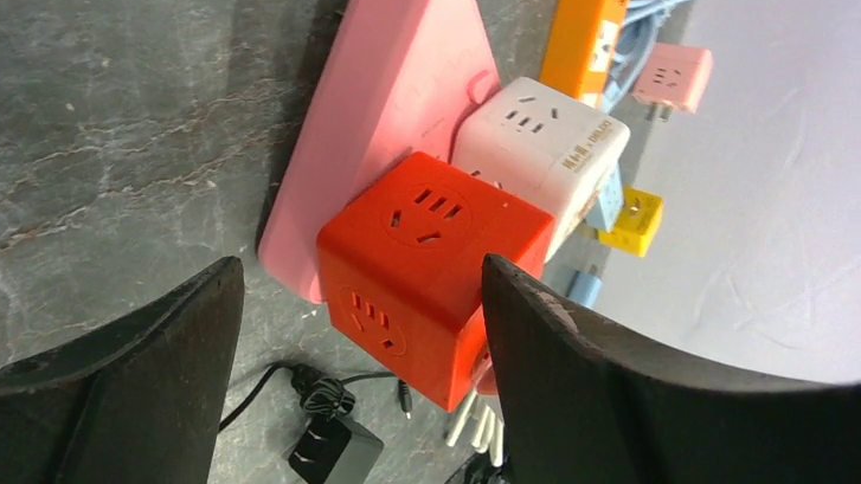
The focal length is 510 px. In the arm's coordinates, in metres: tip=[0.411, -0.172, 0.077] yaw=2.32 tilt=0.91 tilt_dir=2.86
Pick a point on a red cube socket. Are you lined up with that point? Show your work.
Red cube socket: at (405, 244)
Where the gripper would land, going straight down: (226, 197)
Gap right in the picture ≈ 0.018 m
Gap up in the picture ≈ -0.001 m
Picture right, in the arm's axes = (cos(yaw), sin(yaw)) = (cos(2.32), sin(2.32)) = (-0.681, 0.732)
Picture up, in the arm's axes = (-sin(yaw), cos(yaw)) = (-0.732, -0.681)
Move = gap right · picture right + gap up · picture up = 0.018 · (-0.681, 0.732) + (-0.001) · (-0.732, -0.681) = (-0.012, 0.014) m
Target = tip + move = (0.411, -0.172) + (-0.012, 0.014) = (0.399, -0.158) m
Distance to move = √((-0.012)² + 0.014²) = 0.018 m
Lined up (within 0.02 m)? 0.018 < 0.02, so yes
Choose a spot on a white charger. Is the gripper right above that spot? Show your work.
White charger: at (538, 143)
Where the gripper would land, going straight down: (226, 197)
Gap right in the picture ≈ 0.089 m
Gap up in the picture ≈ 0.015 m
Picture right, in the arm's axes = (cos(yaw), sin(yaw)) = (cos(2.32), sin(2.32)) = (-0.681, 0.732)
Picture up, in the arm's axes = (-sin(yaw), cos(yaw)) = (-0.732, -0.681)
Move = gap right · picture right + gap up · picture up = 0.089 · (-0.681, 0.732) + 0.015 · (-0.732, -0.681) = (-0.072, 0.055) m
Target = tip + move = (0.411, -0.172) + (-0.072, 0.055) = (0.339, -0.117) m
Distance to move = √((-0.072)² + 0.055²) = 0.091 m
Lined up (within 0.02 m)? 0.091 ≥ 0.02, so no
